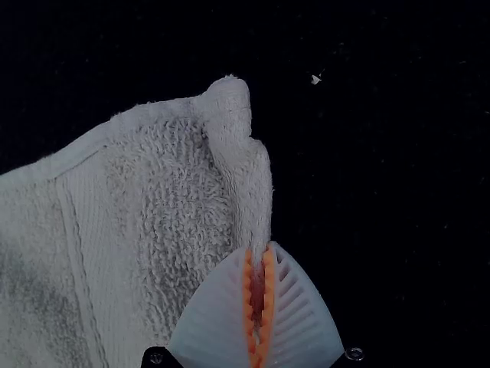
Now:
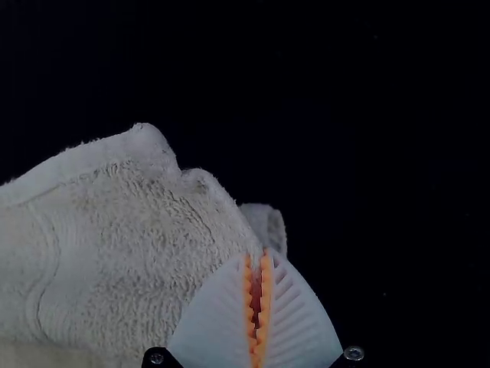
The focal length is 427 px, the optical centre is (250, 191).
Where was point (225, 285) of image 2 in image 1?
moved
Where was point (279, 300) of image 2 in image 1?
moved
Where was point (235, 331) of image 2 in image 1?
moved
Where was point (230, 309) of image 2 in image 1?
moved
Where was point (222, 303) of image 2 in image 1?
moved
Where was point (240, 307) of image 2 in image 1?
moved
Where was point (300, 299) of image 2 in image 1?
moved
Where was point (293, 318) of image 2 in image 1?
moved
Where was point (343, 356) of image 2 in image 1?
on the gripper
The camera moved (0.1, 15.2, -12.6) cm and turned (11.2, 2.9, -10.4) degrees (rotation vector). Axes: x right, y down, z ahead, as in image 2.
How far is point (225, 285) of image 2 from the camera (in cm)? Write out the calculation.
Same point in image 1: it moved, so can't triangulate
Estimated depth ≈ 11.1 cm
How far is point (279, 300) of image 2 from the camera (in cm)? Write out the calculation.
Same point in image 1: it moved, so can't triangulate
Estimated depth ≈ 10.5 cm
